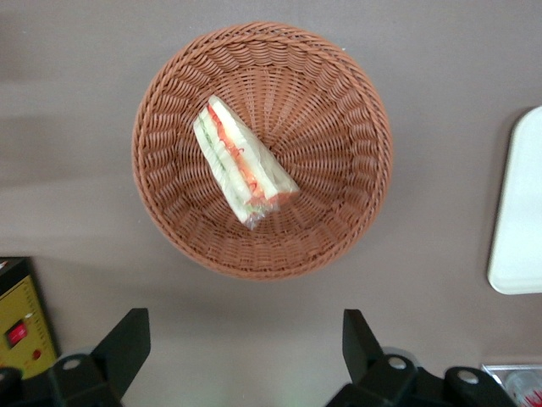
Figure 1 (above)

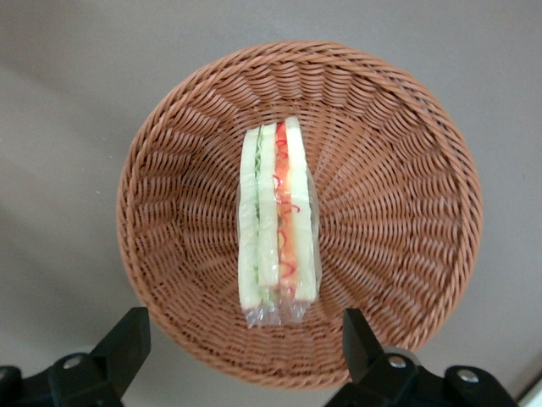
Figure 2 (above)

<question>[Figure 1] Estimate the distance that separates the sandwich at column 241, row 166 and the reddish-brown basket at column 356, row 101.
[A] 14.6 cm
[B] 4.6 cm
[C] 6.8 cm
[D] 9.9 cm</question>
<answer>[A]</answer>
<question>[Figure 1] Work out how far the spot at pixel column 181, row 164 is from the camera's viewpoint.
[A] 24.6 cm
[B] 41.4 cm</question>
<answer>[B]</answer>
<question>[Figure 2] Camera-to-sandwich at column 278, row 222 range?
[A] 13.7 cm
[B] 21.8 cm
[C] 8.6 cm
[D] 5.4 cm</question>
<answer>[B]</answer>
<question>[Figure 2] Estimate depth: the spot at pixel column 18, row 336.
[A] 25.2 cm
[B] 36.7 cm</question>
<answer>[B]</answer>
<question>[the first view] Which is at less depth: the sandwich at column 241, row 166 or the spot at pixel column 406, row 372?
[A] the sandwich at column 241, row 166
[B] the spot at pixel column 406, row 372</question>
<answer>[B]</answer>
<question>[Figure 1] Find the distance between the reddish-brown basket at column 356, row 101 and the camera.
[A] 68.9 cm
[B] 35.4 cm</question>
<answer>[B]</answer>
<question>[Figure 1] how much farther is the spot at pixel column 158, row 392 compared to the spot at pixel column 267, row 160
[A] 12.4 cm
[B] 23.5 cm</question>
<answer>[B]</answer>
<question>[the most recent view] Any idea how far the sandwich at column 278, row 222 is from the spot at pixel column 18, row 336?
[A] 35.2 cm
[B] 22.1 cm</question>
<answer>[A]</answer>
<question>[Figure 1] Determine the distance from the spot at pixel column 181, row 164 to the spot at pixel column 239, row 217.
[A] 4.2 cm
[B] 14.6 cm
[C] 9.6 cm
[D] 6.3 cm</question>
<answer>[B]</answer>
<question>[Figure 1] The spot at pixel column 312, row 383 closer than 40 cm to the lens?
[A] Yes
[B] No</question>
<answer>[B]</answer>
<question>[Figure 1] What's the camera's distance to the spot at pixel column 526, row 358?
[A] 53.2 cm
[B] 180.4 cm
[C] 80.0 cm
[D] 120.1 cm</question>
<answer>[A]</answer>
